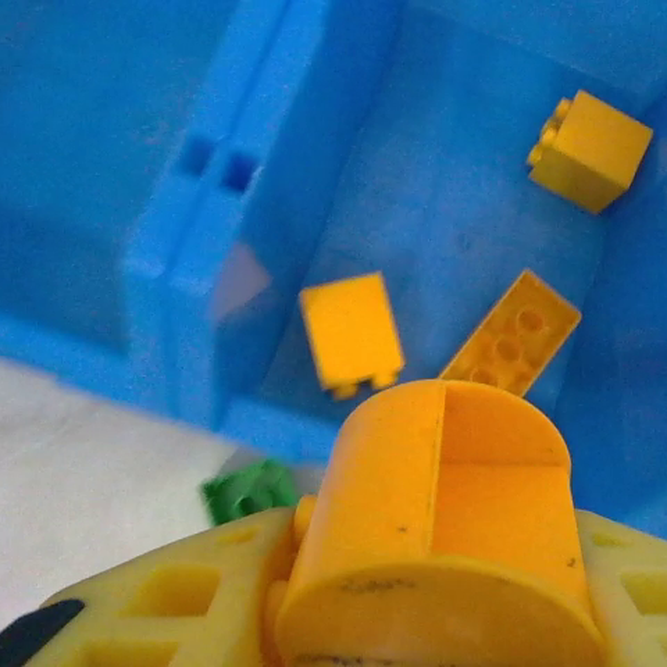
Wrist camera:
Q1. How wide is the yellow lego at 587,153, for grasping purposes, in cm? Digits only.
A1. 4.4

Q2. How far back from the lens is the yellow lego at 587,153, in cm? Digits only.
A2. 23.5

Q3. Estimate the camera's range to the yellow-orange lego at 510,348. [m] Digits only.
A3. 0.226

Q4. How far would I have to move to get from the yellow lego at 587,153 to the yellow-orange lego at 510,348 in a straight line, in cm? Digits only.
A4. 9.1

